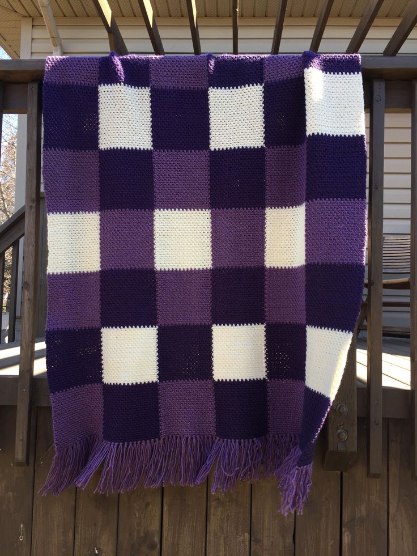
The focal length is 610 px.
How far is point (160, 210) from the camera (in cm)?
162.8
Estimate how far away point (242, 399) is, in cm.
163.1
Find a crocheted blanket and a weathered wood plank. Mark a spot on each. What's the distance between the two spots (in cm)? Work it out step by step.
Crocheted blanket: pixel (199, 263), depth ≈ 163.4 cm
Weathered wood plank: pixel (375, 278), depth ≈ 165.9 cm
Offset across the image ≈ 48.1 cm
Depth offset = 165.9 - 163.4 = 2.5 cm
Straight-line distance = sqrt(offset across the image^2 + depth offset^2) = sqrt(48.1^2 + 2.5^2) = 48.2 cm
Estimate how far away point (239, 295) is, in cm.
163.6
